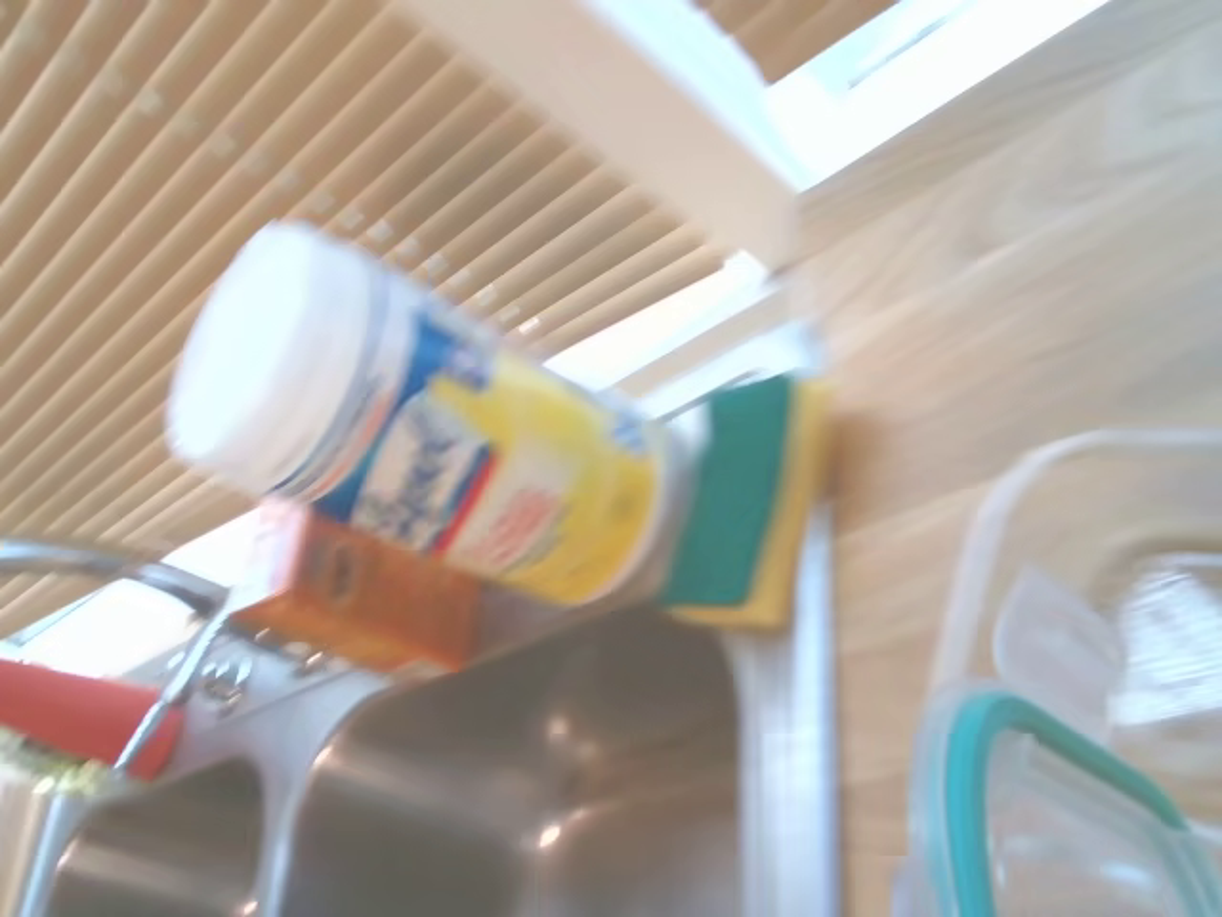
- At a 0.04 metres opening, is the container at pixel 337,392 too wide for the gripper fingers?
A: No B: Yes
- B
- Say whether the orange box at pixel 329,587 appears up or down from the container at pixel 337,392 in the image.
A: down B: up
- A
